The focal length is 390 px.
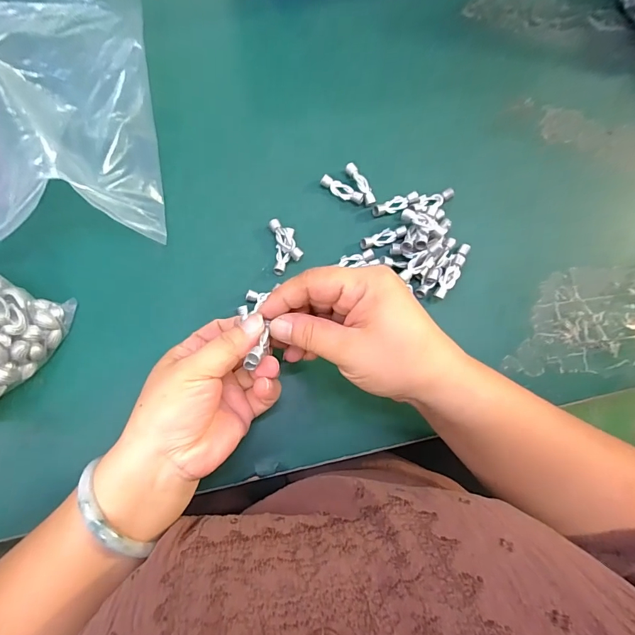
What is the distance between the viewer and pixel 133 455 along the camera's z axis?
0.664 ft

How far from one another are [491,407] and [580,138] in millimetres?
280

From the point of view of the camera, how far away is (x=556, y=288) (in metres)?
0.348

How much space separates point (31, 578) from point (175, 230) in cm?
25.5

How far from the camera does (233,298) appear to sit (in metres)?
0.314

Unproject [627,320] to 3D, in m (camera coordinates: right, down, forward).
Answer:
(0.244, 0.007, 0.347)

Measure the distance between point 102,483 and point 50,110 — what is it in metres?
0.265

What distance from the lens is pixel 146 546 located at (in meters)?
0.200

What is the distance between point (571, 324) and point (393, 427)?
0.548 ft

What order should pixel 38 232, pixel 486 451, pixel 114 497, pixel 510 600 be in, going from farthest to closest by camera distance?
pixel 38 232 → pixel 486 451 → pixel 114 497 → pixel 510 600

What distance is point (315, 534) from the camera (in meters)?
0.193

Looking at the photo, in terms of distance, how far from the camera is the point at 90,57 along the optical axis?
30.6 cm

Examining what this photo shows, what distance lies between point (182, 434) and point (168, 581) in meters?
0.072

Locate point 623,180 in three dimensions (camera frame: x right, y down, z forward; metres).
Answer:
(0.248, -0.108, 0.374)

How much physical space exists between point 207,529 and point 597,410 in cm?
117.7

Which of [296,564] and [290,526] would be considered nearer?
[296,564]

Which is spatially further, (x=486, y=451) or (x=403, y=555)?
(x=486, y=451)

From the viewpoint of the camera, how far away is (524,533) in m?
0.191

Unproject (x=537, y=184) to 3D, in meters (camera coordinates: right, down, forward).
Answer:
(0.178, -0.105, 0.367)

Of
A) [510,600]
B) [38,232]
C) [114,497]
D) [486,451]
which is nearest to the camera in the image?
[510,600]

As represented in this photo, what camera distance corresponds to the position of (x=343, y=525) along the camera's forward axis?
19.7 centimetres

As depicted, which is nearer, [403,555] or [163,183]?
[403,555]

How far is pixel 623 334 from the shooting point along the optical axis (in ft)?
1.124
